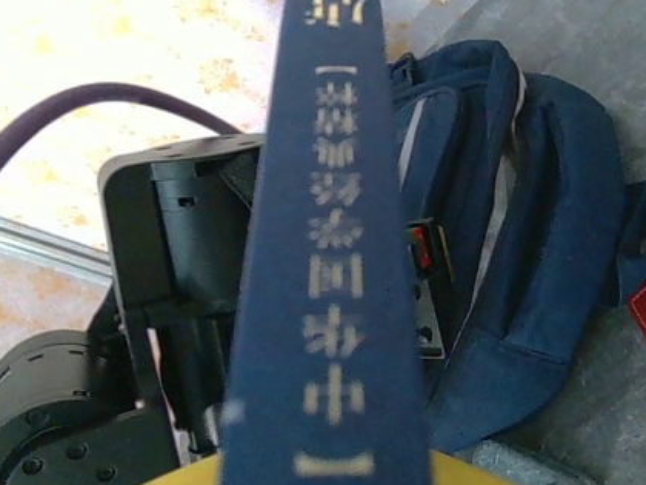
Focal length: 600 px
From where the picture was taken, the spot at (183, 299) is about 0.228 m away.
Between the spot at (436, 19) and the pencil case seen at (534, 476), the more distant from the lens is the spot at (436, 19).
The camera is separated from the spot at (417, 128) by 0.455 m.
From the lens, the spot at (248, 86) is about 0.676 m away.
As for the spot at (597, 245) and the spot at (33, 173), the farther away is the spot at (33, 173).
From the look of it, the spot at (543, 304) is 0.308 m from the camera.
